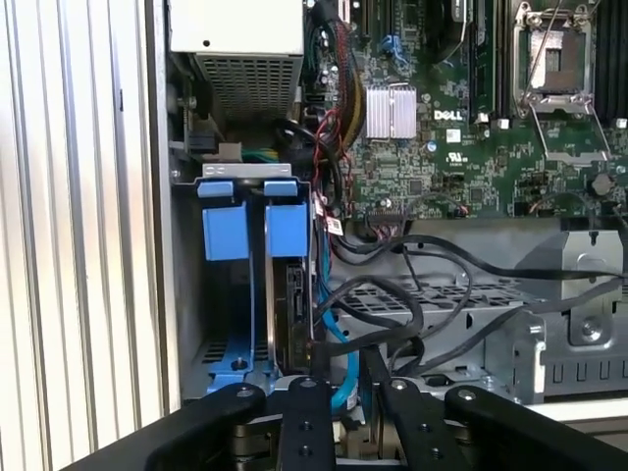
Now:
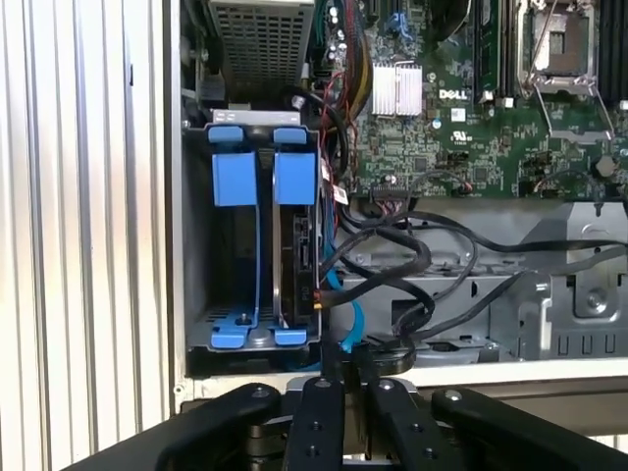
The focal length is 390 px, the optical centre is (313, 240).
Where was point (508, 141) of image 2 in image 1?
[504, 161]
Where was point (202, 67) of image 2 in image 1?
[190, 114]
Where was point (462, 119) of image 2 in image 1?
[457, 140]
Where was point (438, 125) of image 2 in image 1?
[433, 147]
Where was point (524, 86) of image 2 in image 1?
[520, 105]
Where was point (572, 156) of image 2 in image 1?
[568, 174]
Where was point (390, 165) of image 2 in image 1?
[385, 188]
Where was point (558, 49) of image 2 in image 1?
[555, 66]
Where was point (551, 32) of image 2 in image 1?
[548, 50]
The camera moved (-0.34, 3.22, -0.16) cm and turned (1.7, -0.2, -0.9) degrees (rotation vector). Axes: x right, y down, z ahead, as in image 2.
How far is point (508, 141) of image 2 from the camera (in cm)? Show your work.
Match in image 1: (504, 161)
Lens distortion: small
With the camera's turn undone = (504, 161) rotated by (-1.7, 0.2, 0.9) degrees = (506, 176)
Disparity in y = 176 - 141 = 35 px
Pixels from centre = 176 - 240 = -64 px
Depth = (focal length * move down - pixels from centre * move ahead) / disparity = (390 * 3.22 - (-64) * (-0.16)) / 35 = (1255.8 - 10.24) / 35 = 1245.56 / 35 = 35.6 cm
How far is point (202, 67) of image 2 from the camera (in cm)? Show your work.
Match in image 1: (190, 114)
Lens distortion: small
With the camera's turn undone = (190, 114) rotated by (-1.7, 0.2, 0.9) degrees = (194, 125)
Disparity in y = 125 - 67 = 58 px
Pixels from centre = 125 - 240 = -115 px
Depth = (focal length * move down - pixels from centre * move ahead) / disparity = (390 * 3.22 - (-115) * (-0.16)) / 58 = (1255.8 - 18.4) / 58 = 1237.4 / 58 = 21.3 cm
